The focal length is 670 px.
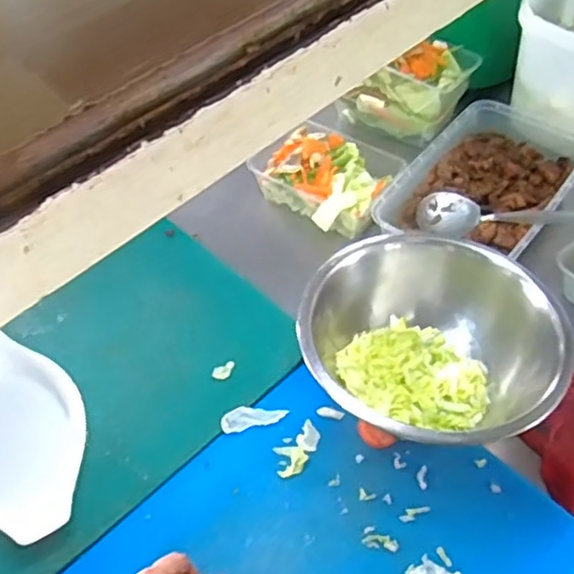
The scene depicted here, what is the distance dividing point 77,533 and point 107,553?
0.104 feet

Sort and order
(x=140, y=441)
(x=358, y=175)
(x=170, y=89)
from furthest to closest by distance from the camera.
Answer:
(x=358, y=175) → (x=140, y=441) → (x=170, y=89)

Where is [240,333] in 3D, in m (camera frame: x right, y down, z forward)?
(-0.047, 0.047, 0.686)

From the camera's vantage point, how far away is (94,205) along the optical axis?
0.16m

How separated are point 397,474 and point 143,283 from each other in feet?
1.11

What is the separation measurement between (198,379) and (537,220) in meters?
0.39

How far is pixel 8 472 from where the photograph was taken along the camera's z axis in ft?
1.97

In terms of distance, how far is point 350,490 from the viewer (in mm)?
587

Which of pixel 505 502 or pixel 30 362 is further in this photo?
pixel 30 362

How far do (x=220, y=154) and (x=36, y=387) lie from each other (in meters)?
0.54

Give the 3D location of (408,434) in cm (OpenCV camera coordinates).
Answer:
(9.4, 11.5, 52.1)

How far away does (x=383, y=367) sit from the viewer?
62.3 cm

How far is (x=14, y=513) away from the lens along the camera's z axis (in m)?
0.57

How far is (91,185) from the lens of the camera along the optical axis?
0.15 meters

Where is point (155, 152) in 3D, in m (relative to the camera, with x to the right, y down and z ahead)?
(-0.032, -0.033, 0.163)

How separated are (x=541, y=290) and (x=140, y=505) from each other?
41.0cm

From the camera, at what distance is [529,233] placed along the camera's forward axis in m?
0.69

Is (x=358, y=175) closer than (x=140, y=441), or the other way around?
(x=140, y=441)

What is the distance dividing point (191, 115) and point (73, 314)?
0.59 meters

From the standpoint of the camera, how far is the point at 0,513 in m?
0.57

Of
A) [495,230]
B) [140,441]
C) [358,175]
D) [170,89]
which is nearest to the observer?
[170,89]

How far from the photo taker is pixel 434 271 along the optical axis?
63.0 cm

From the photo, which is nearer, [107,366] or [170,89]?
[170,89]
